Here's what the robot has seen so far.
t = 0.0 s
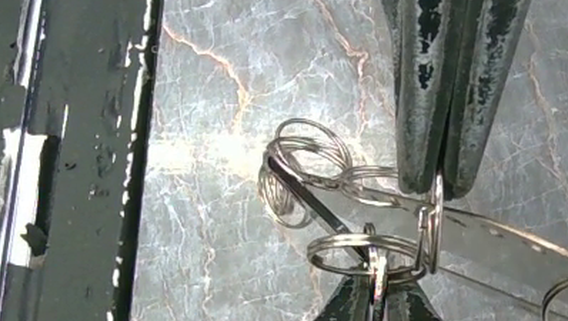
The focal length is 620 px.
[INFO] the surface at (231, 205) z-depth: 32.2 cm.
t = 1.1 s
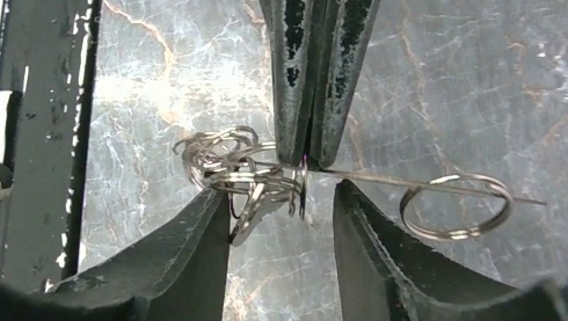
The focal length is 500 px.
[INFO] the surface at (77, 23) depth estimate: 32.9 cm.
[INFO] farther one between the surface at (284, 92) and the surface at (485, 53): The surface at (485, 53).
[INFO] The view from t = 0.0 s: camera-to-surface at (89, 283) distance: 32.7 cm.
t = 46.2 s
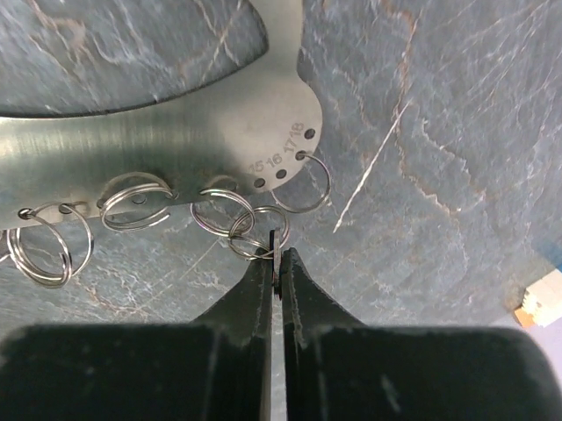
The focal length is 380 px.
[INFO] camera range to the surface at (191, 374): 3.1 cm.
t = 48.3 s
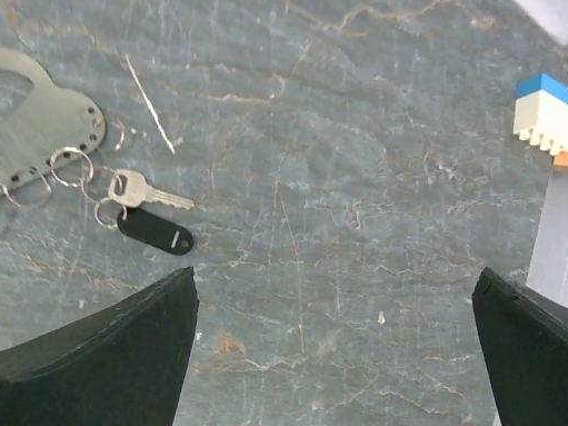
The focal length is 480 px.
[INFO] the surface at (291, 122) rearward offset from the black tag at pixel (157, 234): 5.4 cm.
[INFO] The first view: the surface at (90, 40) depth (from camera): 36.1 cm.
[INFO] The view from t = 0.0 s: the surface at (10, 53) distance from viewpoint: 36.5 cm.
